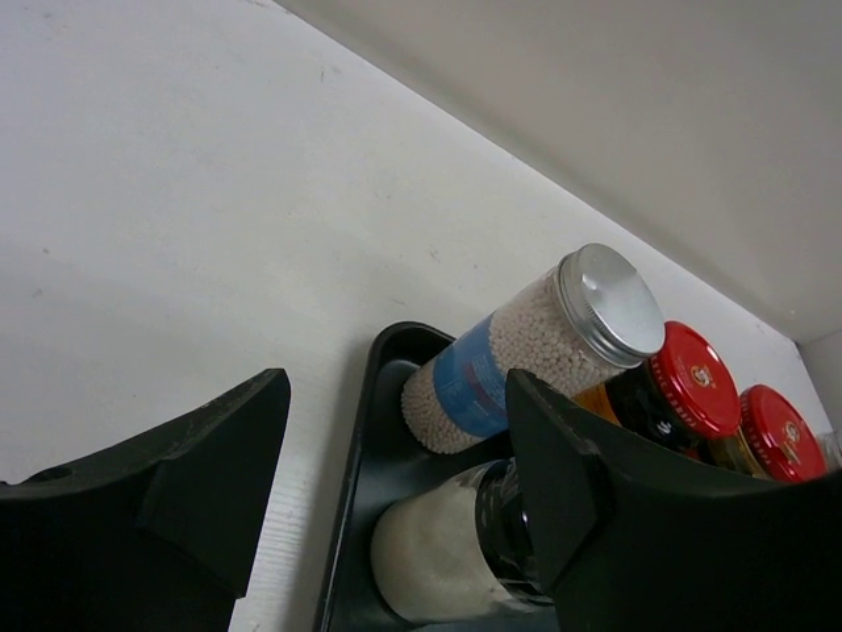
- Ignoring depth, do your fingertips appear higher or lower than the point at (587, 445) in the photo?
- higher
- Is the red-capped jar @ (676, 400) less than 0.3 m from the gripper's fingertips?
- yes
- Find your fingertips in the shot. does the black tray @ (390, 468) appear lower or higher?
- lower
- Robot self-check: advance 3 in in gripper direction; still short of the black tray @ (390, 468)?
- no
